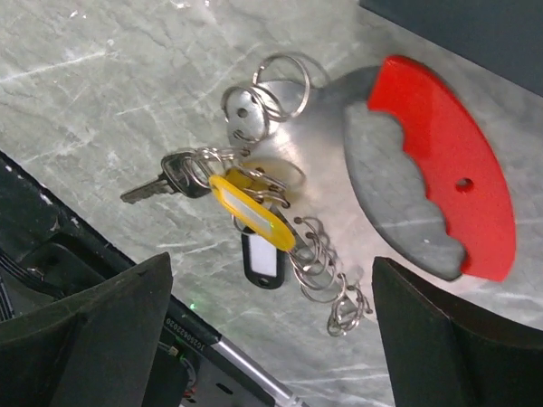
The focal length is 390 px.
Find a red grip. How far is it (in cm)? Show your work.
Position in the image: (446, 145)
Opposite edges: (425, 180), (487, 144)
Apparent size = sqrt((487 - 425)^2 + (180 - 144)^2) = 72 px
Real size ≈ 2.6 cm
Distance = focal length * real size / apparent size = 390 * 2.6 / 72 = 14.1 cm
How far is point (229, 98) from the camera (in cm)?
15.5
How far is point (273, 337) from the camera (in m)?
0.251
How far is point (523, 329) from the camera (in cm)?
7.3
